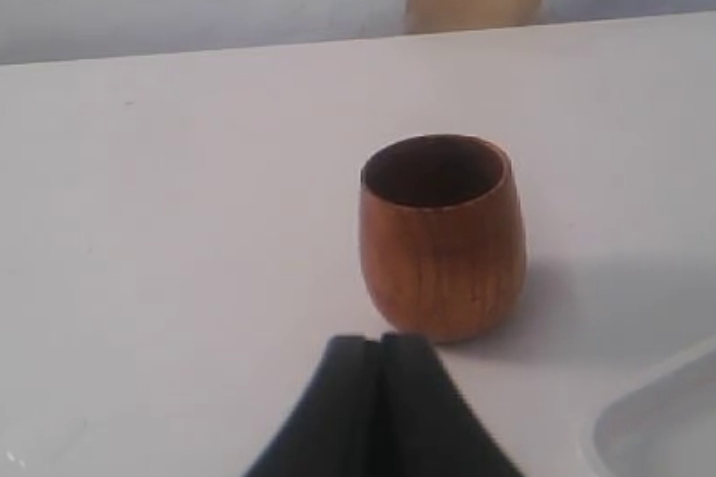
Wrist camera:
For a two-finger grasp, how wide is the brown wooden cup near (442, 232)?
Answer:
approximately 7.2 cm
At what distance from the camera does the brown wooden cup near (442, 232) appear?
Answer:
approximately 35.9 cm
